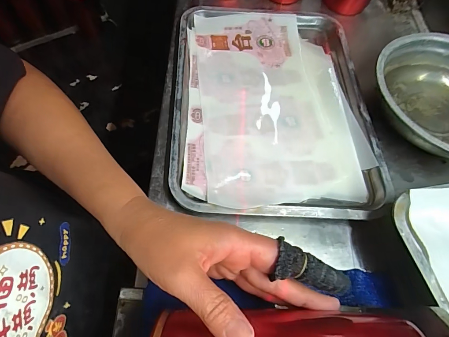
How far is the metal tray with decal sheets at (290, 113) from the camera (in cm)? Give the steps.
Opposite edges: (169, 167), (387, 168)
Physical span ≈ 29.9 cm
Span in pixels = √((387 − 169)² + (168 − 167)²) = 218 px
Focal length ≈ 280 px
Depth = focal length × physical span / span in pixels = 280 × 29.9 / 218 = 38.4 cm
